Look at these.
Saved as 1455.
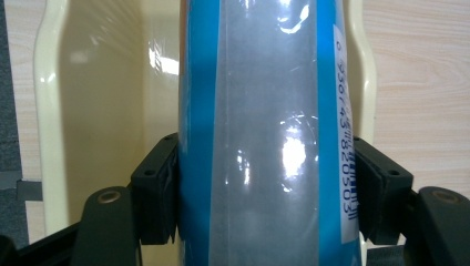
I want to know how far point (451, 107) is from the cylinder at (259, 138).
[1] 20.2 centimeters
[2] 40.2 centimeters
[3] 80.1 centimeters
[2]
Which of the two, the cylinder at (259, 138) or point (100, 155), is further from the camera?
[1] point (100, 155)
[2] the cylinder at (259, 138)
[1]
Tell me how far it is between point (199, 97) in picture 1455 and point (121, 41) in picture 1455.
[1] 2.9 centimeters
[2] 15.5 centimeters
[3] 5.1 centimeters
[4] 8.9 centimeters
[2]
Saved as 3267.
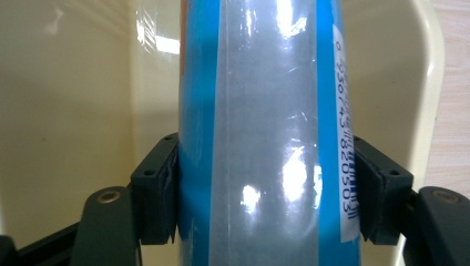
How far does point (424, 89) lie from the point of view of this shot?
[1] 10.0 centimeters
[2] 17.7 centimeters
[1]
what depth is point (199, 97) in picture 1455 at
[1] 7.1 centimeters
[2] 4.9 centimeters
[1]
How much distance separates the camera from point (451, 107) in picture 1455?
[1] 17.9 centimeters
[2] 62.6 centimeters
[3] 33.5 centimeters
[3]
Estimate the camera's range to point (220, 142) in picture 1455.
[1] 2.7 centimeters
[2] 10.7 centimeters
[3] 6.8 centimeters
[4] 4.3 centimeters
[3]
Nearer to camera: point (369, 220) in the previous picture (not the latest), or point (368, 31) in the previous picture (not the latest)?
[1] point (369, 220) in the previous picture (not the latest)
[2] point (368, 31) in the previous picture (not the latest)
[1]
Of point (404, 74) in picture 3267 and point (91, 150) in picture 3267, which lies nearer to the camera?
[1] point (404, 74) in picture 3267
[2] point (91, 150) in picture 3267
[1]
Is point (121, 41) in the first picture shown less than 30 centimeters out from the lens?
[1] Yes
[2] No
[1]
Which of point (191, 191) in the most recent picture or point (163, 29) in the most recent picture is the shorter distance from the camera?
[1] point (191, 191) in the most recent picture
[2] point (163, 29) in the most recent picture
[1]
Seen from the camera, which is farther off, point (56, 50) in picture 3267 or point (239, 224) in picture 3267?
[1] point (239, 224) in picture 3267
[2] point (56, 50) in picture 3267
[2]
